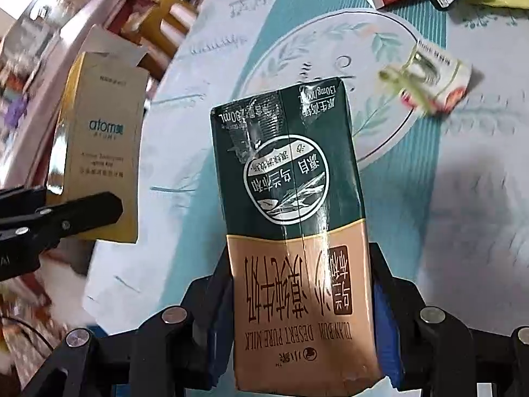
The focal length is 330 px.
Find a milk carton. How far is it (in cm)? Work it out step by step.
Position in the image: (295, 228)
Endpoints: (228, 251), (367, 234)
Size in pixels = √((367 - 228)² + (251 - 234)²) = 140 px
Actual size ≈ 4.5 cm
Depth = focal length · actual size / size in pixels = 330 · 4.5 / 140 = 10.6 cm
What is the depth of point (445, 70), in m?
0.236
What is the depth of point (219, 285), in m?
0.099
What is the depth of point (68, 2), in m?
3.010
